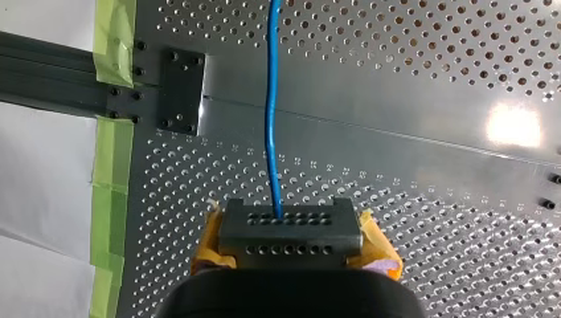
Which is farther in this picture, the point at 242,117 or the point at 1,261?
the point at 1,261

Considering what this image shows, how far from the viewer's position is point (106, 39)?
0.484 meters

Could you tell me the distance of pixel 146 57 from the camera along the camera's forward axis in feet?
1.596

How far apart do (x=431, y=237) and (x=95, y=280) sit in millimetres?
464

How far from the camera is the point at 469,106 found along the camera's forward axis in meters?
0.439

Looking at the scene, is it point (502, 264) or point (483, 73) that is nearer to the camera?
point (483, 73)

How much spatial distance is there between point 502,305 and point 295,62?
1.259 ft

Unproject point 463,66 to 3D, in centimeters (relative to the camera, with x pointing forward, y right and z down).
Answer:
(43.1, 19.5, -11.1)

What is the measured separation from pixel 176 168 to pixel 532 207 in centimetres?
42.6

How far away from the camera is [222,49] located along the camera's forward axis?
469 millimetres

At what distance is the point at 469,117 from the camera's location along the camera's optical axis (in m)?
0.442

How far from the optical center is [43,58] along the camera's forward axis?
1.694ft

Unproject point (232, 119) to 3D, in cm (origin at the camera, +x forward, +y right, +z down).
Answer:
(48.7, -6.1, -6.1)

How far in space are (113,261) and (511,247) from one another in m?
0.516

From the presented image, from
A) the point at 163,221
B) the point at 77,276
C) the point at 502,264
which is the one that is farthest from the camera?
the point at 77,276

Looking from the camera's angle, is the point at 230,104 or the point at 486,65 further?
the point at 230,104

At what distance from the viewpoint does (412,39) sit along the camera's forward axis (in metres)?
0.436

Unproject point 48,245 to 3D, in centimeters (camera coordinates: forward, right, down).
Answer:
(57.7, -33.7, 10.9)

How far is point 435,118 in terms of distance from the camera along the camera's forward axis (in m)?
0.448

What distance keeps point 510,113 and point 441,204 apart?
0.406 feet

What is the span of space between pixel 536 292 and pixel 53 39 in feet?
2.170

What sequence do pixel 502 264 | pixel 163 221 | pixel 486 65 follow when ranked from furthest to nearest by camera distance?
pixel 163 221
pixel 502 264
pixel 486 65

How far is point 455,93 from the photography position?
43.8 cm
